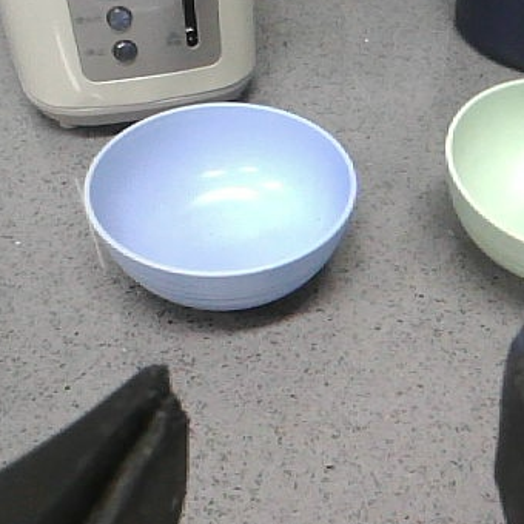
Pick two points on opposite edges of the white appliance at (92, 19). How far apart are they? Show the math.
Real size: about 14.2 cm
Edge pixels: (4, 23), (252, 13)
Size in the image = sqrt((252 - 4)^2 + (23 - 13)^2) = 248 px
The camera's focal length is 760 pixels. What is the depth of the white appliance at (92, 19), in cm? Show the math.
Distance = focal length * real size / size in the image = 760 * 14.2 / 248 = 43.5 cm
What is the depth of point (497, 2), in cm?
55.0
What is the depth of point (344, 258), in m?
0.425
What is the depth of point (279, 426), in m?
0.347
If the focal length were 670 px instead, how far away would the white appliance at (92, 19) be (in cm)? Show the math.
Distance = focal length * real size / size in the image = 670 * 14.2 / 248 = 38.4 cm
